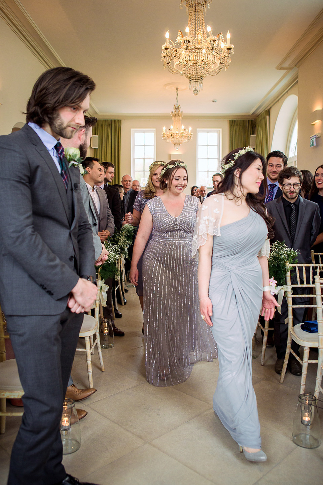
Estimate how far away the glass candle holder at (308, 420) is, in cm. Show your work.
Edges: (306, 393), (306, 448)
Physical size ≈ 33.2 cm
Size in pixels = 448 − 393 = 55 px
Focal length ≈ 370 px
Depth = focal length × physical size ÷ size in pixels = 370 × 33.2 ÷ 55 = 223.3 cm
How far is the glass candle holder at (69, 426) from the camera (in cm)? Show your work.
Edges: (67, 398), (72, 452)
Physical size ≈ 32.1 cm
Size in pixels = √((72 − 67)² + (452 − 398)²) = 54 px
Depth = focal length × physical size ÷ size in pixels = 370 × 32.1 ÷ 54 = 219.9 cm
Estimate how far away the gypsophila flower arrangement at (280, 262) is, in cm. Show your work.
Edges: (282, 241), (283, 286)
Physical size ≈ 38.9 cm
Size in pixels = √((283 − 282)² + (286 − 241)²) = 45 px
Depth = focal length × physical size ÷ size in pixels = 370 × 38.9 ÷ 45 = 319.8 cm
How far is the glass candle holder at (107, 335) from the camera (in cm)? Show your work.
Edges: (105, 318), (108, 348)
Physical size ≈ 33.1 cm
Size in pixels = √((108 − 105)² + (348 − 318)²) = 30 px
Depth = focal length × physical size ÷ size in pixels = 370 × 33.1 ÷ 30 = 408.2 cm
